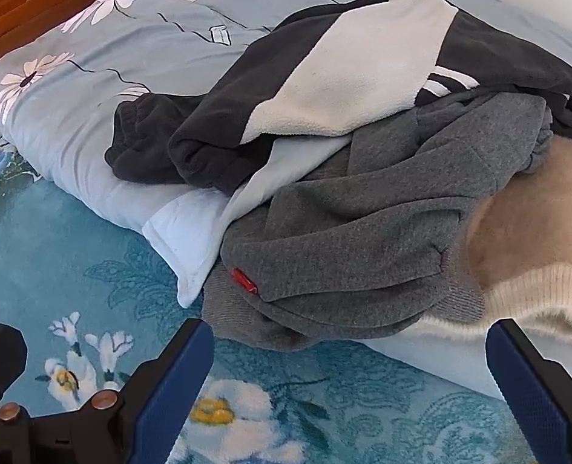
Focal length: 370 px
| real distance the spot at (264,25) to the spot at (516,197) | 48.2 centimetres |
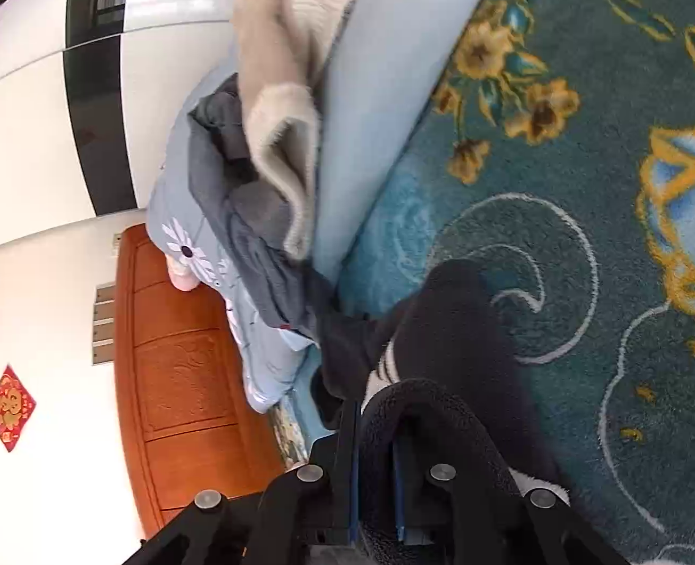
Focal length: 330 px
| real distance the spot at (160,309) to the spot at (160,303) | 3.0 centimetres |
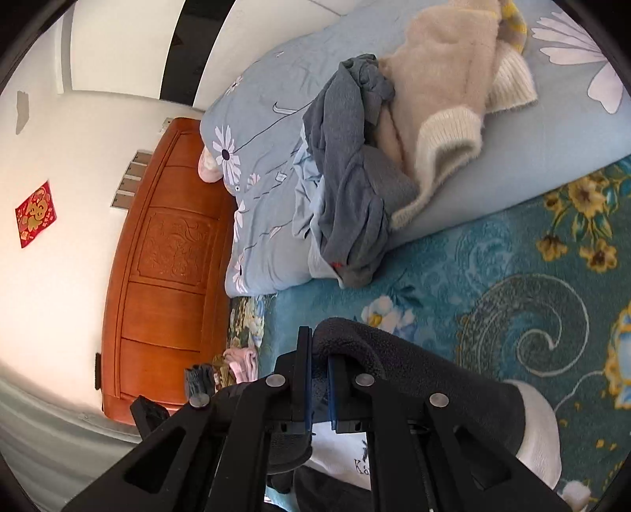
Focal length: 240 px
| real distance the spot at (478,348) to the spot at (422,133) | 20.9 centimetres |
